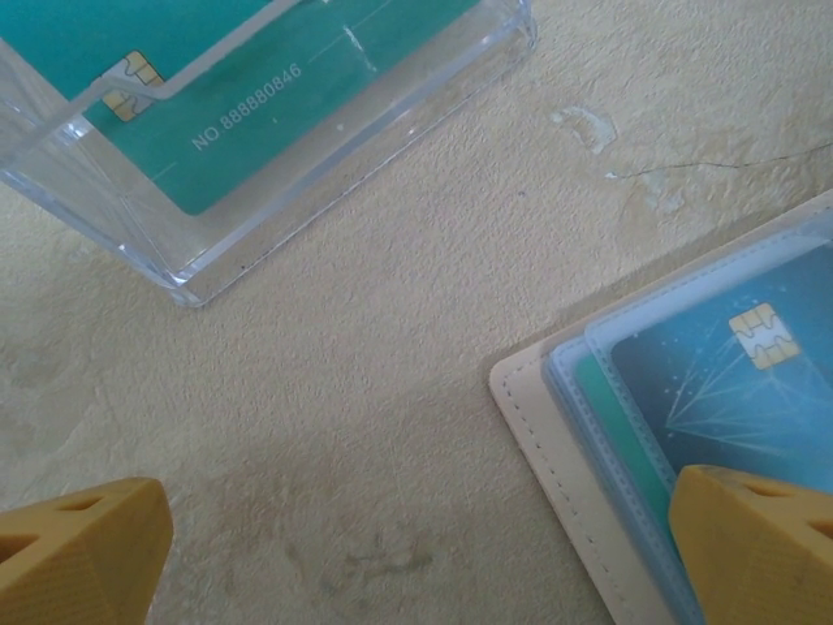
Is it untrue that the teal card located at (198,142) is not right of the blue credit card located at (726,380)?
no
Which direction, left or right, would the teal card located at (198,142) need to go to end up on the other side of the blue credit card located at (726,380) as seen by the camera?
right
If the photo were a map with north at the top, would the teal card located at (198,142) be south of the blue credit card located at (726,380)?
no
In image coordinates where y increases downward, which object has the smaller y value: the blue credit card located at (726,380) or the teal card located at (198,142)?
the teal card
